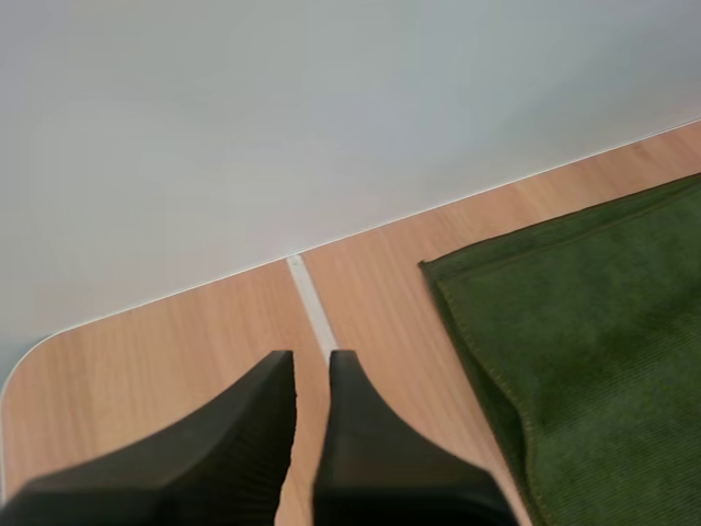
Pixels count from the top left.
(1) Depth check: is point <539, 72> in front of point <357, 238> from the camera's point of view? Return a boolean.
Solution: true
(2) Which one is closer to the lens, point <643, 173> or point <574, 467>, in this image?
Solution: point <574, 467>
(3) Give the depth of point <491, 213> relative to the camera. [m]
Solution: 0.359m
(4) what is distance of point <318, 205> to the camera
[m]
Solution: 0.283m
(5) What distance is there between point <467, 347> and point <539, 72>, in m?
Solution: 0.186m
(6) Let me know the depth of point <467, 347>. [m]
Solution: 0.309m
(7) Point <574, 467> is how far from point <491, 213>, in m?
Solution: 0.196m
